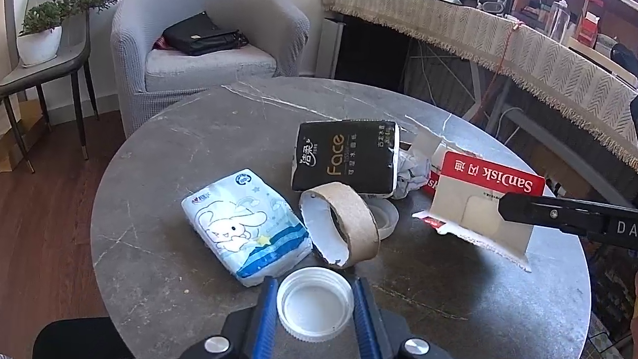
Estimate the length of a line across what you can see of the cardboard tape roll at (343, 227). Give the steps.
Actual size: about 4.9 cm
Edges: (326, 184), (356, 263)
Size in pixels = sqrt((356 - 326)^2 + (263 - 184)^2) = 85 px
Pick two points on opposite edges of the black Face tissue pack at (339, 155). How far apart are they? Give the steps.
Actual size: about 7.3 cm
Edges: (296, 153), (397, 159)
Size in pixels = sqrt((397 - 296)^2 + (159 - 153)^2) = 101 px
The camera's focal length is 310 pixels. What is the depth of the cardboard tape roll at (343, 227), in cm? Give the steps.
Depth = focal length * actual size / size in pixels = 310 * 4.9 / 85 = 17.9 cm
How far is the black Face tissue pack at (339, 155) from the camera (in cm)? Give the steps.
Depth = focal length * actual size / size in pixels = 310 * 7.3 / 101 = 22.4 cm
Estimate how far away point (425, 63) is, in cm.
154.4
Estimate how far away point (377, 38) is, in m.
1.47
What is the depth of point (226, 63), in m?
0.97
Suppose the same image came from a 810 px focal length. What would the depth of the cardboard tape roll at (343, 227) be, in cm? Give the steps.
Depth = focal length * actual size / size in pixels = 810 * 4.9 / 85 = 46.7 cm
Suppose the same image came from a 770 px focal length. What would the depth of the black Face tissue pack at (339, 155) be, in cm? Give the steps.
Depth = focal length * actual size / size in pixels = 770 * 7.3 / 101 = 55.7 cm
